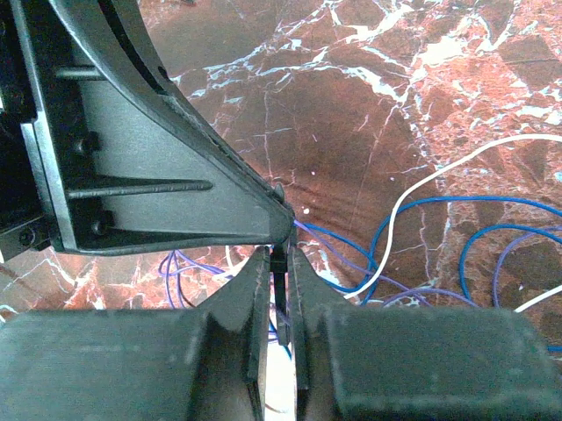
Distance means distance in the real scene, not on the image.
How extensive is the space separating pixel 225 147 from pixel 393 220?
0.110m

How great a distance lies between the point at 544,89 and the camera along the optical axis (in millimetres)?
174

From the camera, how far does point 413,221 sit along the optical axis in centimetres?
18.9

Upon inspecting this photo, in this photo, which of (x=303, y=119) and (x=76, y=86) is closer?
(x=76, y=86)

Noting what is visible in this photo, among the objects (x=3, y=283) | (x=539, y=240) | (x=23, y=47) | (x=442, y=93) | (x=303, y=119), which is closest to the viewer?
(x=23, y=47)

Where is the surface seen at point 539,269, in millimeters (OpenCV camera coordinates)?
(122, 27, 162)

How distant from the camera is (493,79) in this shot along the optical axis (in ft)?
0.606

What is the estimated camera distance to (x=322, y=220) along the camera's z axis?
0.692 ft

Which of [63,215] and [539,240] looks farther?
[539,240]

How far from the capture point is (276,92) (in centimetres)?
24.0

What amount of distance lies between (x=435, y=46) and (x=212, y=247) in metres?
0.189

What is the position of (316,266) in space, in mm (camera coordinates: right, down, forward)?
(20, 32, 208)

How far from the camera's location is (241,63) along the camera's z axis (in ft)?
0.843

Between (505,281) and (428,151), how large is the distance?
0.078m

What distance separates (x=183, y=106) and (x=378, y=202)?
121 millimetres

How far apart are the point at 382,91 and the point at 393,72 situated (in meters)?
0.013

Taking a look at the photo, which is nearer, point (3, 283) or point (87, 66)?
point (87, 66)

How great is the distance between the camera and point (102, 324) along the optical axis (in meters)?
0.035

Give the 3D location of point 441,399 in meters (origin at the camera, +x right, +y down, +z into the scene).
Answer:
(0.014, 0.017, 0.031)

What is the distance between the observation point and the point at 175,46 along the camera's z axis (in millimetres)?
289

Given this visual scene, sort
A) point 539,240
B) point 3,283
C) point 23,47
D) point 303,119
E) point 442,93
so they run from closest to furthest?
point 23,47
point 539,240
point 442,93
point 303,119
point 3,283

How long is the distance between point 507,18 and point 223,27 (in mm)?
194

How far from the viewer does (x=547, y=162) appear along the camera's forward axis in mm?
168
